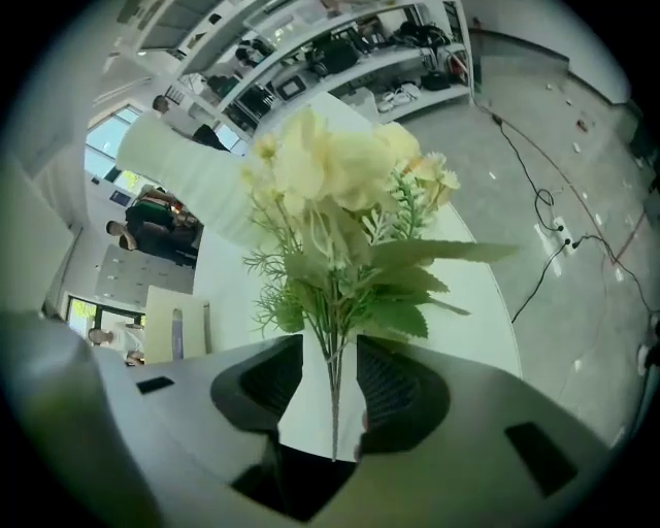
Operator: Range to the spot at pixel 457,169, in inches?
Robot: 31.2
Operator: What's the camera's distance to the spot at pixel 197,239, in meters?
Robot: 2.289
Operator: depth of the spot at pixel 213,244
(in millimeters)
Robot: 396
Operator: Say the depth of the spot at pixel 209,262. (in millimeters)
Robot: 378
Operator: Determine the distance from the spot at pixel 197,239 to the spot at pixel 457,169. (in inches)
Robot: 140.6
